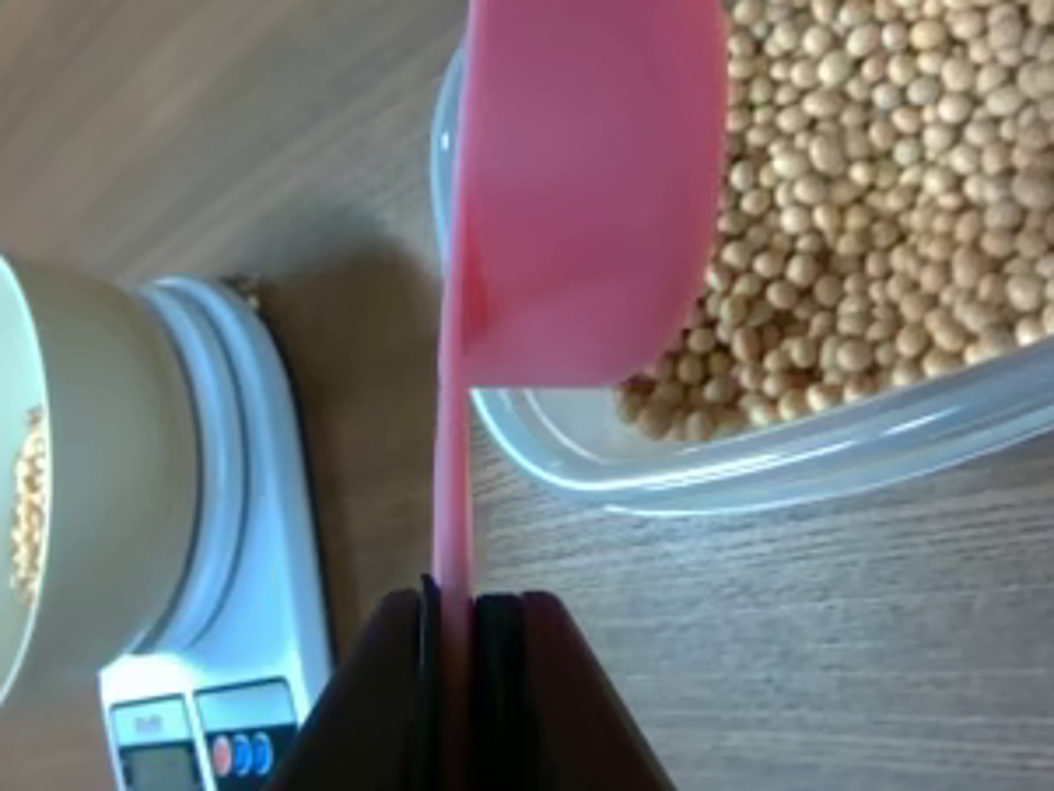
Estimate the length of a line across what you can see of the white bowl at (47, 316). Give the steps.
Physical size ≈ 13.3 cm
Edge pixels: (40, 267), (40, 691)
Size in the image = 691 - 267 = 424 px
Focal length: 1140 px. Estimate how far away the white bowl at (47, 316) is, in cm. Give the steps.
Depth = focal length × physical size / size in the image = 1140 × 13.3 / 424 = 35.8 cm
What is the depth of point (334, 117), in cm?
42.0
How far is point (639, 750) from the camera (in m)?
0.07
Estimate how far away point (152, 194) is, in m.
0.53
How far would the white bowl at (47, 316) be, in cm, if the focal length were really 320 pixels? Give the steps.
Depth = focal length × physical size / size in the image = 320 × 13.3 / 424 = 10.0 cm
